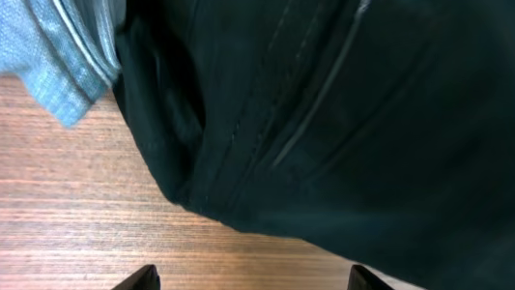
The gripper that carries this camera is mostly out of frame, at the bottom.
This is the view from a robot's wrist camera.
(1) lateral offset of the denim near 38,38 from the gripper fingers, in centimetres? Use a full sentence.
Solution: With respect to the gripper tips, the lateral displacement of the denim near 38,38 is 5.4 centimetres to the left.
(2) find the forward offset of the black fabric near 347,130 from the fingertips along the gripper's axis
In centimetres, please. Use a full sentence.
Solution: The fingertips would come level with the black fabric near 347,130 after a forward move of 6.2 centimetres.
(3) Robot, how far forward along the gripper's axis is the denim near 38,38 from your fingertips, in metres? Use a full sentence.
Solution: The denim near 38,38 lies ahead of the gripper tips, along the gripper axis, by 0.014 metres.
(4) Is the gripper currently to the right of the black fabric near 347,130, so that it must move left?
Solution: no
